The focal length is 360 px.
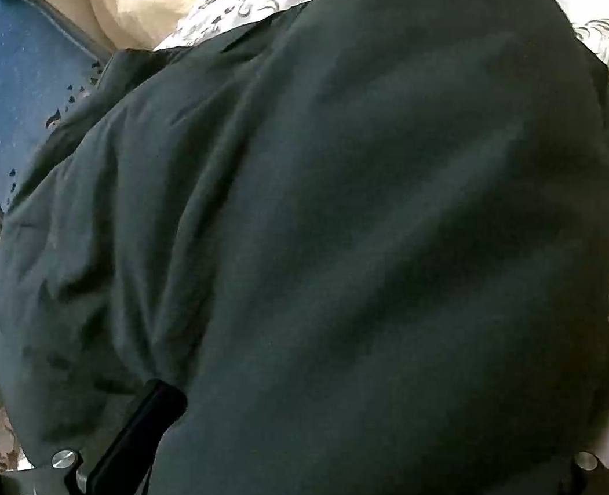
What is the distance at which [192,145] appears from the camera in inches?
4.94

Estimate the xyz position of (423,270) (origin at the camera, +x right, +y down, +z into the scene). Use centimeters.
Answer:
(2.4, 0.4, 6.9)

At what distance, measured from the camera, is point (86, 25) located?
104.7 centimetres

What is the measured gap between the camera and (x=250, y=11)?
0.433 metres

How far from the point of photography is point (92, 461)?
6.3 centimetres

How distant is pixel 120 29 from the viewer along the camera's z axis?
106.1cm

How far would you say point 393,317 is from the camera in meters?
0.070

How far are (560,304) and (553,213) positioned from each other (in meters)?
0.020

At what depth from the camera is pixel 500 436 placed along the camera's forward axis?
0.054 meters

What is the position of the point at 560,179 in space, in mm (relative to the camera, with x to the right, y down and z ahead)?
(57, -17, 65)

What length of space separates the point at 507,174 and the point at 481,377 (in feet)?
0.138

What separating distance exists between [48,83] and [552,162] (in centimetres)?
139.7

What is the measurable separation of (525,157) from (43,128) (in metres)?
1.314

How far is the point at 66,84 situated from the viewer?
0.972 metres

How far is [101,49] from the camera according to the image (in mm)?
1134

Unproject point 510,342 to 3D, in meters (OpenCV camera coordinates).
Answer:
(0.039, 0.017, 0.057)

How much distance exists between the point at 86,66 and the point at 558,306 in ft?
5.015

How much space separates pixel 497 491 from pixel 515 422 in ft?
0.051
